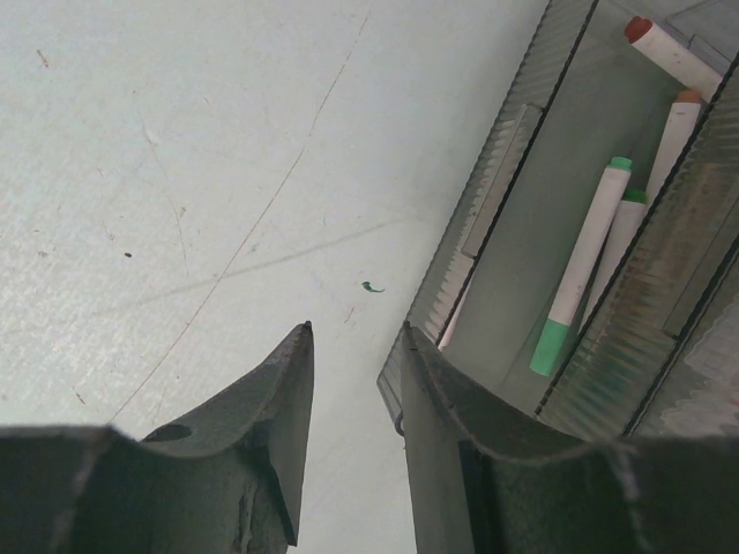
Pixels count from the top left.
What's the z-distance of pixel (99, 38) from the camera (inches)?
8.8 inches
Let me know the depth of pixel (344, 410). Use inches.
11.0 inches
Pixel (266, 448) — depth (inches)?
2.7 inches
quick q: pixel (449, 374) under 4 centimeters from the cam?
No
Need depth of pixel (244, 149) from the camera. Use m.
0.243 meters
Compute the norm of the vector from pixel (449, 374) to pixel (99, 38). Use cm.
22.4 centimeters
